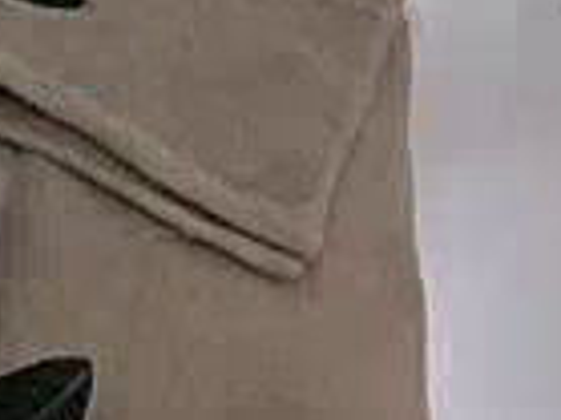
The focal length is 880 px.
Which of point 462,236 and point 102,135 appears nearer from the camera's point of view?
point 102,135

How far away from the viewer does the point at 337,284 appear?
1.133 feet

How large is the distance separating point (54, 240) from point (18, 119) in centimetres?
5.0

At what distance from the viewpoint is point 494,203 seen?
46.2 cm

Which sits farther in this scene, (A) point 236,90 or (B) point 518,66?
(B) point 518,66

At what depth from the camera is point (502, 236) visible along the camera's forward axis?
0.447 metres

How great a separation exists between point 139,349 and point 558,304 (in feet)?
0.784

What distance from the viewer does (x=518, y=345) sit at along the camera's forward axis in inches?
15.55

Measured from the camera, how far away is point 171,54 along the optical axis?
382mm

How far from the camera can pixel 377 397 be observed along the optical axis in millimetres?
316

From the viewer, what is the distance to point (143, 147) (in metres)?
0.326

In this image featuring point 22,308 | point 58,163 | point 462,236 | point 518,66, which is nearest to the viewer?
point 22,308

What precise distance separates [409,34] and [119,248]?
28.3 cm

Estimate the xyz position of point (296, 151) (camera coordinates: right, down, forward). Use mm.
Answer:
(8, -25, 379)

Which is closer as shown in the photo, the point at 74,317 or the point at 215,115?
the point at 74,317

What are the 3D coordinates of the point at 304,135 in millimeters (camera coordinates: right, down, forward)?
(12, -33, 390)

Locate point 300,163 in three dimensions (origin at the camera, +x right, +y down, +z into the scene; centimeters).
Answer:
(1.0, -2.0, 37.4)

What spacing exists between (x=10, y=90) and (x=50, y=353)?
0.105 m

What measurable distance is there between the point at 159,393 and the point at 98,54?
144 mm

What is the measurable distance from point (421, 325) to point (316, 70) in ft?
0.465

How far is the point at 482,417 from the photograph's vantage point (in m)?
0.351

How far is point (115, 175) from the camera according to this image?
31.9 centimetres

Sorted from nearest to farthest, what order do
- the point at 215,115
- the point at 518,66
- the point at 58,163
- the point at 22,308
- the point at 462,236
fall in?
the point at 22,308
the point at 58,163
the point at 215,115
the point at 462,236
the point at 518,66
